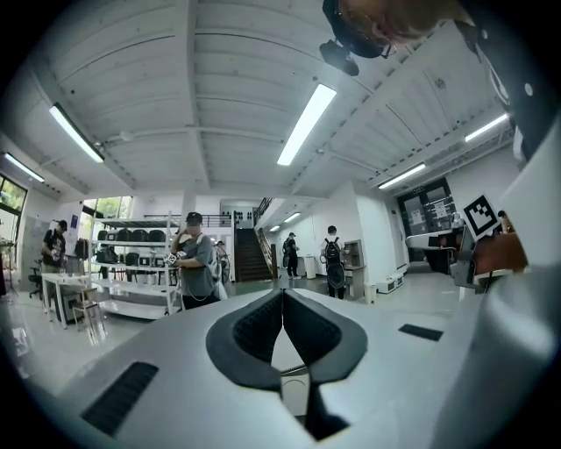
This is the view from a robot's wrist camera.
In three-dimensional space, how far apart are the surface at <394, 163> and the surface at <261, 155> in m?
3.02
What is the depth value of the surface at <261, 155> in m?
2.21
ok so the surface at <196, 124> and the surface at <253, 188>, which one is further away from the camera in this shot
surface at <253, 188>
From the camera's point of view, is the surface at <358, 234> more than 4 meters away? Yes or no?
no
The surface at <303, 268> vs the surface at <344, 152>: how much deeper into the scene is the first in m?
2.31
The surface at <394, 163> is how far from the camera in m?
2.38
